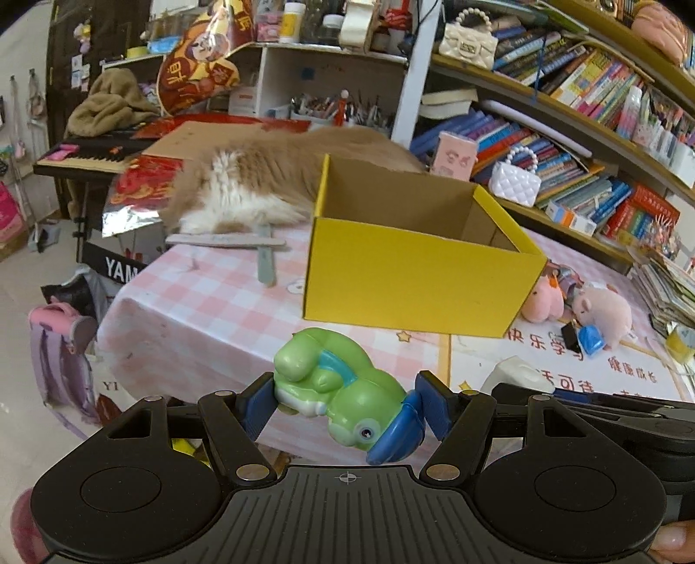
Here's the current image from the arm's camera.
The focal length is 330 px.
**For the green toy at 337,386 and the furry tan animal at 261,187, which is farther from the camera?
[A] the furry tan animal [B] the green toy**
A

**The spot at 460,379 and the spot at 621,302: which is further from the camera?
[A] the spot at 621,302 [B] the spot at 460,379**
A

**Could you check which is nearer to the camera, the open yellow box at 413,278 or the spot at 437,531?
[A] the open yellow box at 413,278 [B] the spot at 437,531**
B

